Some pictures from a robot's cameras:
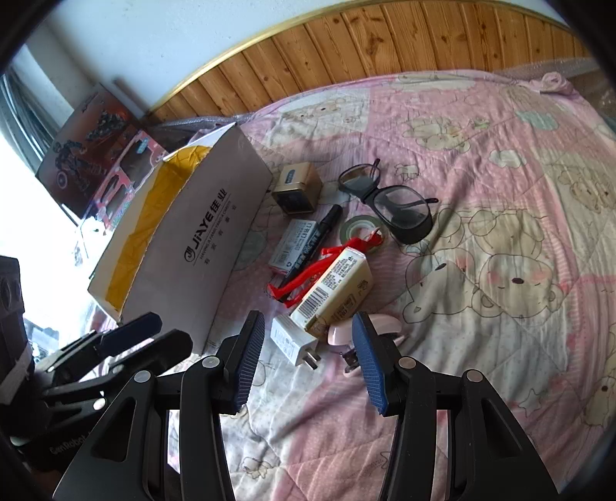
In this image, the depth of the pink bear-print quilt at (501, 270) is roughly 168 mm.
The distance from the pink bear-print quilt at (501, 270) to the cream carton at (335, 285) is 163 mm.
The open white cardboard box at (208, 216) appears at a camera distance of 275 mm.
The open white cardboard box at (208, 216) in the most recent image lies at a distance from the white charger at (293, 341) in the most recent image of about 183 mm.
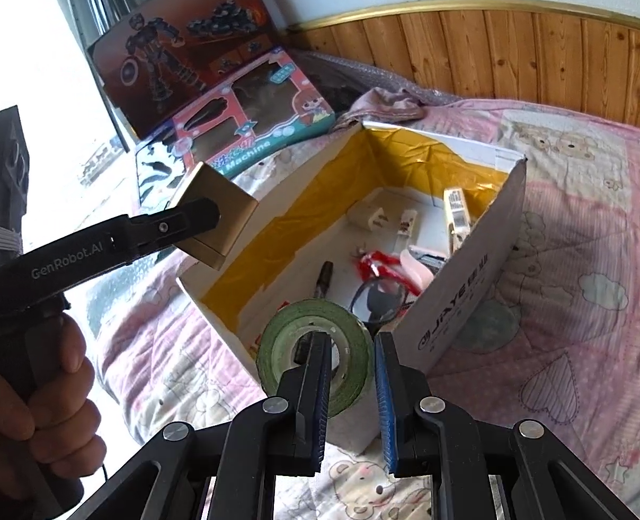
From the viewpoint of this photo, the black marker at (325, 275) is 401 mm away.
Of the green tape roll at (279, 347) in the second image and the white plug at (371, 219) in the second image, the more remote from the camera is the white plug.
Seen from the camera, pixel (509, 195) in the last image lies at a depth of 254 mm.
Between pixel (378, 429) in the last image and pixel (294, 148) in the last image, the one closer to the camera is pixel (378, 429) in the last image.
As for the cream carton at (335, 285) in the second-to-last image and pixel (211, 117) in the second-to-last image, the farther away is pixel (211, 117) in the second-to-last image.
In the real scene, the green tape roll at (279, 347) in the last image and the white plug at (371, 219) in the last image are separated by 320 mm, point to point.
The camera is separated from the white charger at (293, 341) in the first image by 195 mm.
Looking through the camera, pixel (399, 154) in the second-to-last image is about 300 mm away.
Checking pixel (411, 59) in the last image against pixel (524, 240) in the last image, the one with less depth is pixel (524, 240) in the last image.
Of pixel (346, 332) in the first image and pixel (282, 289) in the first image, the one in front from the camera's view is pixel (346, 332) in the first image.
